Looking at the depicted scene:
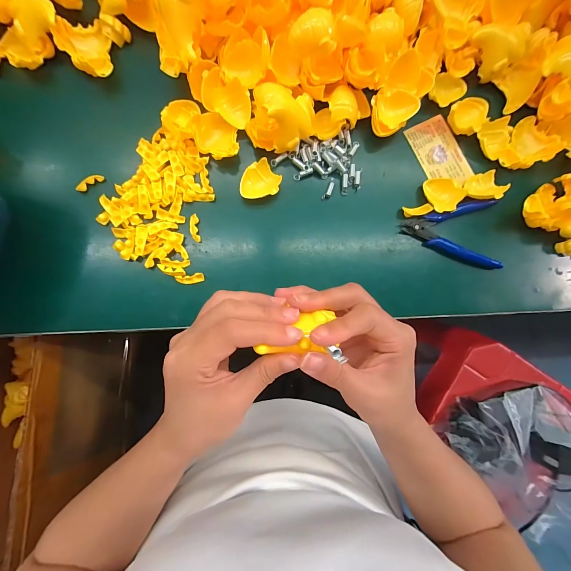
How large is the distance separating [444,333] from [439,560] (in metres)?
0.569

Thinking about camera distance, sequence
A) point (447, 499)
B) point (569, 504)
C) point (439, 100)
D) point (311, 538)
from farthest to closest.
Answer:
point (569, 504)
point (439, 100)
point (447, 499)
point (311, 538)

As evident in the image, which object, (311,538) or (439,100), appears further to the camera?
(439,100)

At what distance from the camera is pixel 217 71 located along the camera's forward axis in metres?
0.307

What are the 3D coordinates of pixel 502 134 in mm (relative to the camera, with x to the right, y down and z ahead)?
(258, -179, 342)

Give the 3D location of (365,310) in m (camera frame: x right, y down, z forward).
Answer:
(0.051, 0.016, 0.182)

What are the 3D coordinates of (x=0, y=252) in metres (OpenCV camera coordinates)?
(-0.287, -0.033, 0.289)

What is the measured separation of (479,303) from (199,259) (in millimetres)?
338

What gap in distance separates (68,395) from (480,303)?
0.533 meters

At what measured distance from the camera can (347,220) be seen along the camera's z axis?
1.085 feet

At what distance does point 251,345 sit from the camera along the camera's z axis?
0.168m

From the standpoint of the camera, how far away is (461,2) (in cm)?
31.7

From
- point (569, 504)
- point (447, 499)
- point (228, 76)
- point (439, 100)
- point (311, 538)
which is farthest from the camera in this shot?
point (569, 504)

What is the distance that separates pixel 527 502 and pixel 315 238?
608 millimetres

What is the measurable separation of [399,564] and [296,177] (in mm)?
337

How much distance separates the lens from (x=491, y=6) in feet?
1.052

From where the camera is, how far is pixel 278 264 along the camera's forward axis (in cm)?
31.6

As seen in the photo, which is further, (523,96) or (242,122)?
(523,96)

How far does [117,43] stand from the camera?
318 mm

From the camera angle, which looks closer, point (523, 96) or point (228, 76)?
point (228, 76)

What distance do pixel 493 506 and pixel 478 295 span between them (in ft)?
0.723

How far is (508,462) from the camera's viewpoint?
49.6 centimetres

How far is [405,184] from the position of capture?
33.7cm
